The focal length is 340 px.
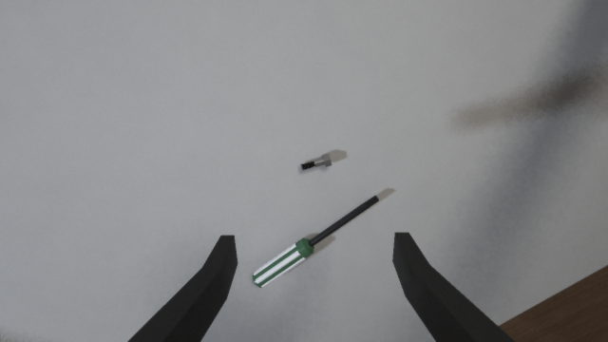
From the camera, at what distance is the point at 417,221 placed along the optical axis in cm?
31.0

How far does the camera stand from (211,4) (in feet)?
0.64

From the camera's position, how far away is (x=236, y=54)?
0.691 feet

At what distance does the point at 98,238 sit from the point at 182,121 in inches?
5.12

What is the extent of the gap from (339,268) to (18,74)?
285 mm

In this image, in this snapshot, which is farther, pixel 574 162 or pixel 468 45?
pixel 574 162

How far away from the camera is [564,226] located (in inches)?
13.38

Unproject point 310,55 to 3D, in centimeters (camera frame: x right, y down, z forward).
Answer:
(0.4, -7.3, 21.7)

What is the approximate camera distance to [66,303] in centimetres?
31.0

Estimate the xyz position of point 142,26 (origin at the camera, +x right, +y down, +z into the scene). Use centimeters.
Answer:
(-9.3, -8.3, 19.6)

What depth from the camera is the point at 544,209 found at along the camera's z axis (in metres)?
0.32

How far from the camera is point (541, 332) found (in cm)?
226.8

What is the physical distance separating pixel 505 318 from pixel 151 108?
1.511ft

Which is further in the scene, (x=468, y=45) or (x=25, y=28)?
(x=468, y=45)

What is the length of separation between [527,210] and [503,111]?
119mm

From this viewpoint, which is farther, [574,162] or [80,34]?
[574,162]

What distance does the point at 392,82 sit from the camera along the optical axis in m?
0.23
